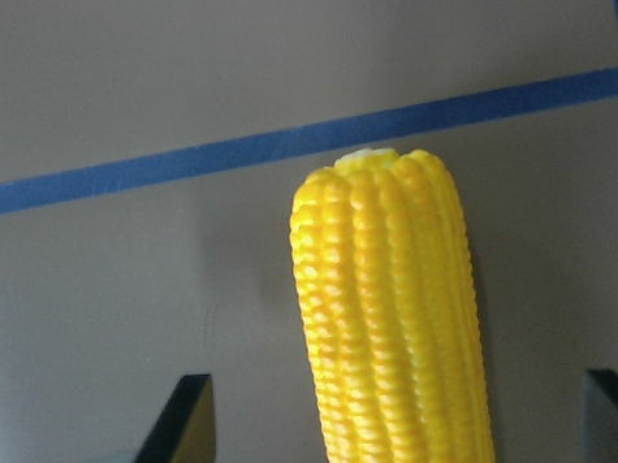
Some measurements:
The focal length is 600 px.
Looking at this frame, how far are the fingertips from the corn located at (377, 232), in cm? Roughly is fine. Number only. 4
